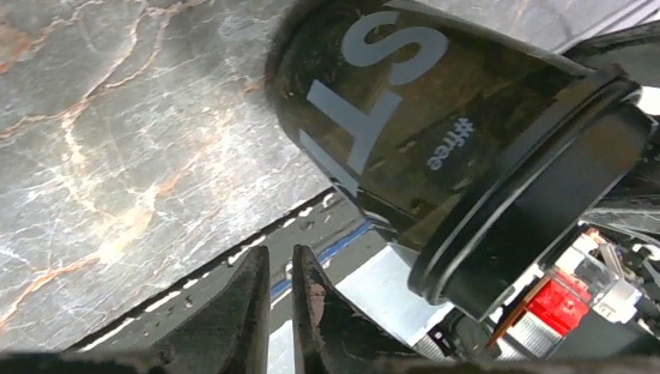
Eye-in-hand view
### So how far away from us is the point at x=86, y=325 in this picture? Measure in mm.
I'd estimate 204 mm.

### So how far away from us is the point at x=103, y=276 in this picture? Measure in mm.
I'd estimate 192 mm.

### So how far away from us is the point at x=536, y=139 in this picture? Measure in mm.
I'd estimate 128 mm.

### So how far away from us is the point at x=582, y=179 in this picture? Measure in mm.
I'd estimate 131 mm.

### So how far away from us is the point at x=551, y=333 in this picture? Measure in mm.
I'd estimate 3641 mm.

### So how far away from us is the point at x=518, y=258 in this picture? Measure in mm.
I'd estimate 132 mm.

